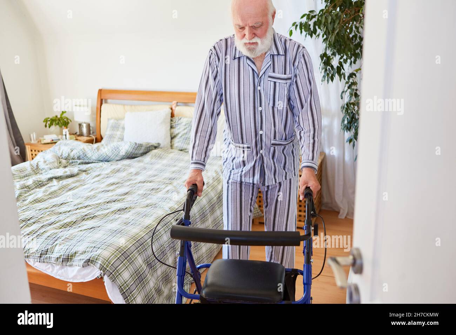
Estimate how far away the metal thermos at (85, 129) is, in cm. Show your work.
Edges: (84, 122), (84, 136)
Real size parallel to the image plane ≈ 15.4 cm
Size in pixels = 136 − 122 = 14 px
Focal length ≈ 400 px
Distance from the camera = focal length × real size ÷ size in pixels = 400 × 15.4 ÷ 14 = 440.0 cm
